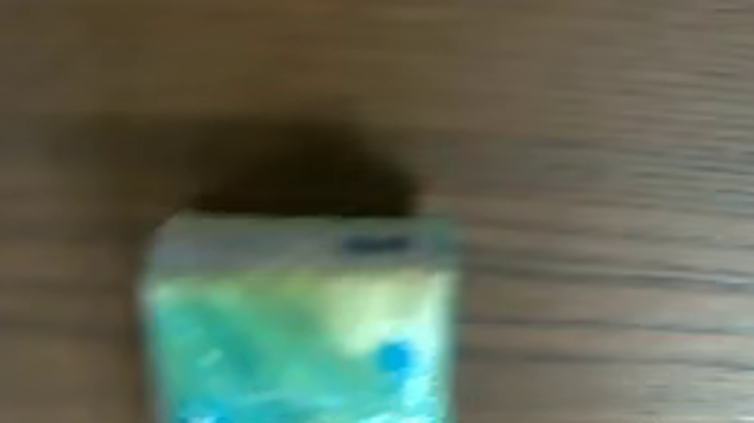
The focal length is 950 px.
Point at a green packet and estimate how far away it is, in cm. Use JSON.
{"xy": [299, 307], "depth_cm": 15.5}
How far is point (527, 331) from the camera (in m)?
0.202
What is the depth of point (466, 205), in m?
0.187
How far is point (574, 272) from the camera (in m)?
0.197
